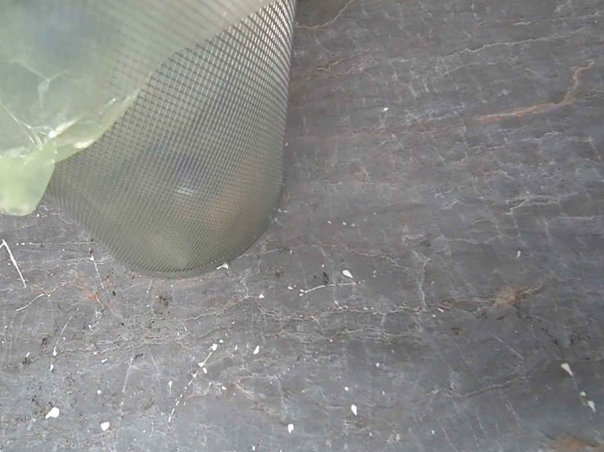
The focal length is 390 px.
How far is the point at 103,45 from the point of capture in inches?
5.10

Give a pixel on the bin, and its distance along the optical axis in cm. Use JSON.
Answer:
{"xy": [195, 140], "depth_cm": 20.9}

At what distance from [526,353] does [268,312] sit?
0.196 m

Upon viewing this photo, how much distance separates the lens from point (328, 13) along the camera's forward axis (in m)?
0.513

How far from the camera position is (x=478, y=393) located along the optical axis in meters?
0.330

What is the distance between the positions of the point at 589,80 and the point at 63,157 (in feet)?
1.595

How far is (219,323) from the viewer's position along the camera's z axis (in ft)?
1.116

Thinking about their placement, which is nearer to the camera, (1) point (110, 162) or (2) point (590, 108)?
(1) point (110, 162)

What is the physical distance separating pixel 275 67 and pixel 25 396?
33.4cm

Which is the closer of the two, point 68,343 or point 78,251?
point 68,343

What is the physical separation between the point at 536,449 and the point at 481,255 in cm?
13.7

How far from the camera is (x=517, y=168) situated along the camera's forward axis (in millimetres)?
417

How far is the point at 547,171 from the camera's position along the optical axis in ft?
1.365

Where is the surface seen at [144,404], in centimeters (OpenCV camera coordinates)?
(-13.4, 14.3, 30.6)

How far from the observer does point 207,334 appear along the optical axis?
33.5 cm

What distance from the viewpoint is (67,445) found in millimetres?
287

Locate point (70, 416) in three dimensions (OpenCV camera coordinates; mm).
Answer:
(-200, 156, 297)

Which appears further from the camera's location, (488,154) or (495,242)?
(488,154)
